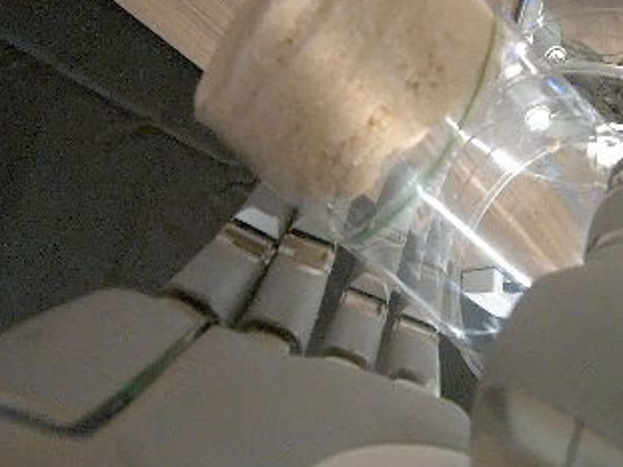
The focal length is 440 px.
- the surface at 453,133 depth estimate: 0.10 m
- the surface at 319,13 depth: 0.09 m
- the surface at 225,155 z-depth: 0.53 m
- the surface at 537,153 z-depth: 0.10 m
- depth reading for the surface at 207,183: 0.51 m
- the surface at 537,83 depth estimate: 0.10 m
